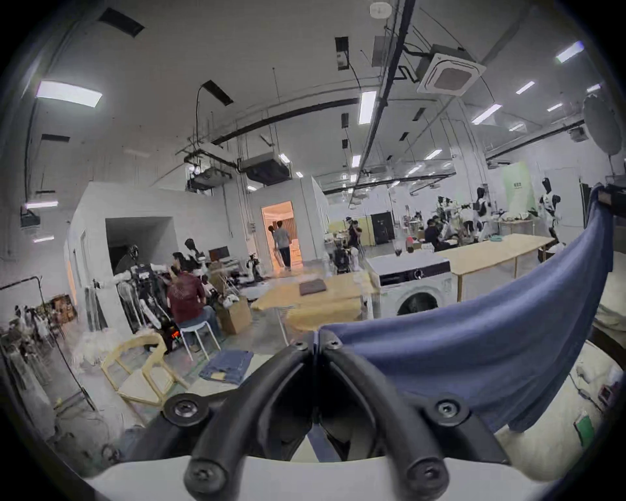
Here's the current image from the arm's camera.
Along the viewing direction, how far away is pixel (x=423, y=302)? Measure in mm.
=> The estimated depth of pixel (x=423, y=302) from the camera is 1242 mm.
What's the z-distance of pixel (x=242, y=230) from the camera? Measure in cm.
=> The z-distance from the camera to pixel (x=242, y=230) is 571.4 cm.
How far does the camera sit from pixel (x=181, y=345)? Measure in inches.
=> Pixel (x=181, y=345) has a depth from the camera of 82.4 in.
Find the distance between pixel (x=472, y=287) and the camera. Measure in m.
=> Relative to the camera, pixel (x=472, y=287) sits at a depth of 2.194 m.
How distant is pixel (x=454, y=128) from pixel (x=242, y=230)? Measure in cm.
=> The distance from pixel (x=242, y=230) to pixel (x=454, y=128) is 810.7 cm.
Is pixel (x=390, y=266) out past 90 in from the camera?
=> no
